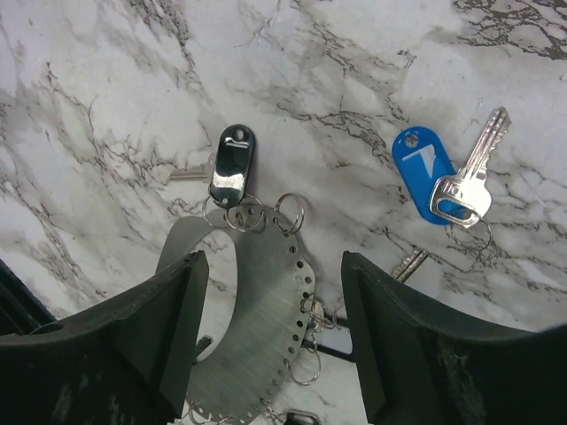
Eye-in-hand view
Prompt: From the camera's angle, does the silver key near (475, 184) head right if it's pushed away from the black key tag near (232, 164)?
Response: yes

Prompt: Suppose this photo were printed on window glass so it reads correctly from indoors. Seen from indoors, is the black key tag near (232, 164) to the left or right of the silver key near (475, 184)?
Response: left

